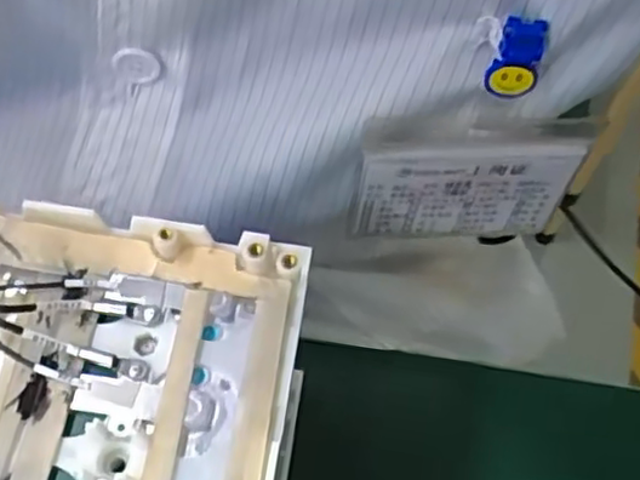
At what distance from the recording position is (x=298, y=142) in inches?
12.46

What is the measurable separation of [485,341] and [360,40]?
22.2 cm

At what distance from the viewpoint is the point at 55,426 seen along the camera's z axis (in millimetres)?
253

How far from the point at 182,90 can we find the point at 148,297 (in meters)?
0.098

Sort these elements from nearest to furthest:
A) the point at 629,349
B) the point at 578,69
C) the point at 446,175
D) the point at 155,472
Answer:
the point at 155,472
the point at 578,69
the point at 446,175
the point at 629,349

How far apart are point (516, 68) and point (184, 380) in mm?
162

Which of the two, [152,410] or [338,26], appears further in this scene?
[338,26]

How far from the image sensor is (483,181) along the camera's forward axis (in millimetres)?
339

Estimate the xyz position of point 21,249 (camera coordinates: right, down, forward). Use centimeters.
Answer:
(-11.2, 0.3, 27.9)

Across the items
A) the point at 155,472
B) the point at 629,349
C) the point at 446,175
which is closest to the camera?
the point at 155,472

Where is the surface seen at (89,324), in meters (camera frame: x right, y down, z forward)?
(-0.084, 0.031, 0.272)

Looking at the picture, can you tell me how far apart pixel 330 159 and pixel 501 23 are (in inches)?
3.34

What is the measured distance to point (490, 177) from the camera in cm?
33.7

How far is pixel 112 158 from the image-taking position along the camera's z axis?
1.116 feet

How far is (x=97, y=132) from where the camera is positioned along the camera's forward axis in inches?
13.41

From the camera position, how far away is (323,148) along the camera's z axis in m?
0.313

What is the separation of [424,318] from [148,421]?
233 mm

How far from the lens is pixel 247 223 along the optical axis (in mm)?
333

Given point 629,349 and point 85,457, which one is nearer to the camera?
point 85,457

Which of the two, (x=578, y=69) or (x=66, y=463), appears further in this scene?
(x=578, y=69)

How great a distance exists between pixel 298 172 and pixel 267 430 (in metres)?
0.114

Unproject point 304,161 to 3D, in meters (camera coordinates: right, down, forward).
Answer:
(-0.007, -0.032, 0.318)

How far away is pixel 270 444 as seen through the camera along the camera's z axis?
253mm
